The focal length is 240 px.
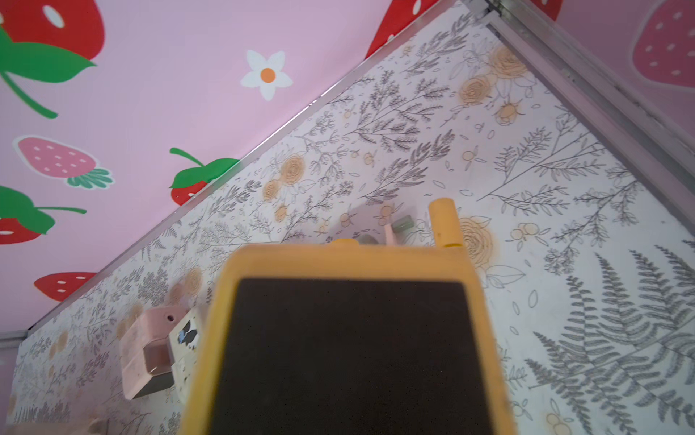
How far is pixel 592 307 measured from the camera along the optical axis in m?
0.169

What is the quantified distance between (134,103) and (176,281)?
9.52 inches

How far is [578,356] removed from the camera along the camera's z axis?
0.547ft

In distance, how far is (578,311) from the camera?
0.563ft

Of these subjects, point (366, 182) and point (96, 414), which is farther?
point (96, 414)

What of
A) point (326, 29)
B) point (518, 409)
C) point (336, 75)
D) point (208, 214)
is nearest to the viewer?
point (518, 409)

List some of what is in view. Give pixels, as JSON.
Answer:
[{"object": "yellow sharpener", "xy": [346, 338]}]

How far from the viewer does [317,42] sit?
28.9cm

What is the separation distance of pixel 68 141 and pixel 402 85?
41.5cm

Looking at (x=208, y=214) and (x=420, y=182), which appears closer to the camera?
(x=420, y=182)

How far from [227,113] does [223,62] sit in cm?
6.9

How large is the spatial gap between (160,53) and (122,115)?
0.100 metres

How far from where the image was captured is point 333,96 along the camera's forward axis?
0.328 meters

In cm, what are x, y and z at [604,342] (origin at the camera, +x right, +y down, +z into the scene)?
(17.5, 8.0, 16.3)

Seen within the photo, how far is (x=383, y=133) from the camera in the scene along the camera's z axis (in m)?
0.279

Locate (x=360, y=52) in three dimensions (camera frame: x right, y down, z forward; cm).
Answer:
(2.3, -19.7, 32.0)

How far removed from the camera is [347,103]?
1.033 ft

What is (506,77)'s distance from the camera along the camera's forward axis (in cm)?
23.4
